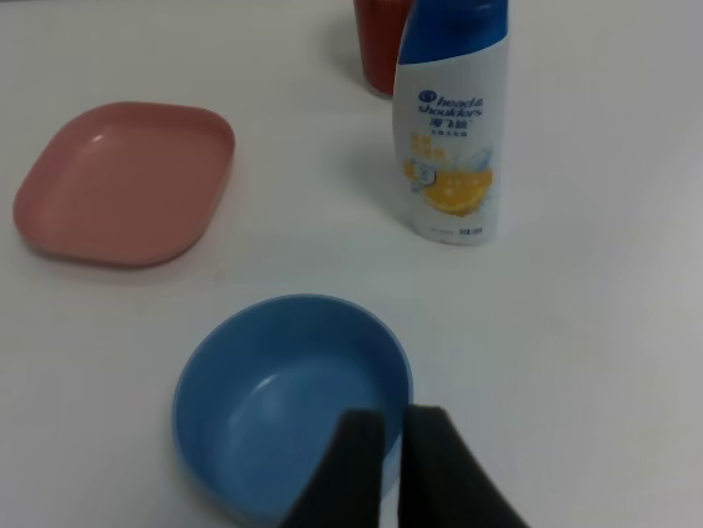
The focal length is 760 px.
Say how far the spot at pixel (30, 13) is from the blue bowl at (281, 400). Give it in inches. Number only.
17.6
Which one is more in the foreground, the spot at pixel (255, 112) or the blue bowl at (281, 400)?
blue bowl at (281, 400)
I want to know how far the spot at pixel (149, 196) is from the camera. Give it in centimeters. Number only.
51.5
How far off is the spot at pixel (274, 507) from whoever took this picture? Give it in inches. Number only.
14.6
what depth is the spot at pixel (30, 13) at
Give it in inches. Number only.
26.0
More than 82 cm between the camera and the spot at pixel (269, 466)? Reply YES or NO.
NO
